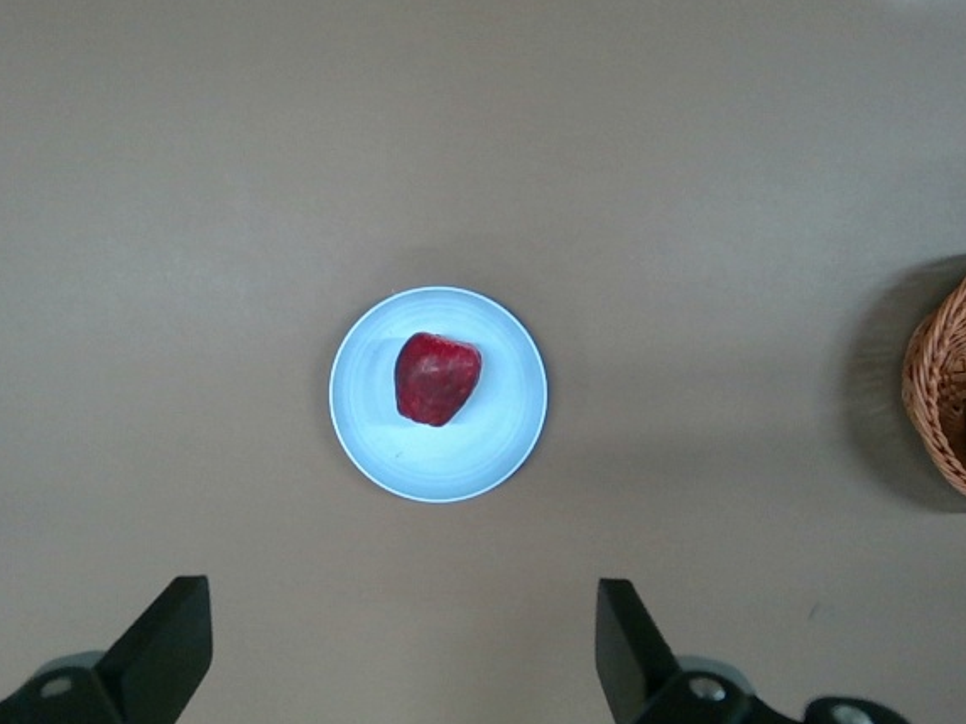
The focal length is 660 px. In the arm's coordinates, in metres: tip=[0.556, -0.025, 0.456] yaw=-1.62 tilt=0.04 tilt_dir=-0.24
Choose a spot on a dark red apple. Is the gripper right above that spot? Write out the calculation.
Dark red apple: at (436, 370)
Going straight down, the gripper lands at: (430, 419)
Gap right in the picture ≈ 0.007 m
Gap up in the picture ≈ 0.043 m
Picture right, in the arm's axes = (cos(yaw), sin(yaw)) = (cos(-1.62), sin(-1.62)) = (-0.049, -0.999)
Picture up, in the arm's axes = (-sin(yaw), cos(yaw)) = (0.999, -0.049)
Move = gap right × picture right + gap up × picture up = 0.007 × (-0.049, -0.999) + 0.043 × (0.999, -0.049) = (0.043, -0.009) m
Target = tip + move = (0.556, -0.025) + (0.043, -0.009) = (0.599, -0.034) m
Length of the move = √(0.043² + (-0.009)²) = 0.044 m
Lined up (within 0.02 m)? 0.044 ≥ 0.02, so no
